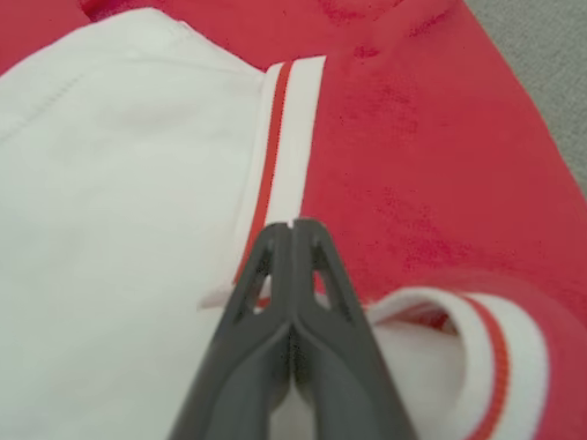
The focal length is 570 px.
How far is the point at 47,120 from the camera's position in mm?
168

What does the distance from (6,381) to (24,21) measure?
0.115 m

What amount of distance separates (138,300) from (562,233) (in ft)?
0.406

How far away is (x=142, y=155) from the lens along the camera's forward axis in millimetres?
169

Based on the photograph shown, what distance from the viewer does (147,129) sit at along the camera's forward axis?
171mm

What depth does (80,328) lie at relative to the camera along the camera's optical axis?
0.490ft

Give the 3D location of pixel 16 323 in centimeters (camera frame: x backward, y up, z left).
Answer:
(-15.0, -2.8, 7.4)

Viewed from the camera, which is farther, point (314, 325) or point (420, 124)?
point (420, 124)

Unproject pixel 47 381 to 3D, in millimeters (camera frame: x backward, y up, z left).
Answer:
(-144, -41, 63)

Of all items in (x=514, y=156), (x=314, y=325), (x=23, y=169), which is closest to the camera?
(x=314, y=325)

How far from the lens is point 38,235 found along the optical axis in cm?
15.7

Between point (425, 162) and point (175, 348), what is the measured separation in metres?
0.095

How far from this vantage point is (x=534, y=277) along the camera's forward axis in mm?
163

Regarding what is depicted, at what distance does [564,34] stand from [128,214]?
19.3cm

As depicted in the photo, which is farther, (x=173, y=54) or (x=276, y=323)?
(x=173, y=54)

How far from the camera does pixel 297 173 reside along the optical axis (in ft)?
0.571

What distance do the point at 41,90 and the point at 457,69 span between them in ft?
0.461

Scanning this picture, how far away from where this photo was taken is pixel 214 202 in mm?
167

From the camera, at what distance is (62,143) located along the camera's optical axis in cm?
16.6

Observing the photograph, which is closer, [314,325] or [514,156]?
[314,325]

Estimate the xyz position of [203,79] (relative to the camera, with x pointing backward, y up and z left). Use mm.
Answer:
(-180, 45, 29)

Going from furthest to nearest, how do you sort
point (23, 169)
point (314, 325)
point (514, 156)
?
1. point (514, 156)
2. point (23, 169)
3. point (314, 325)
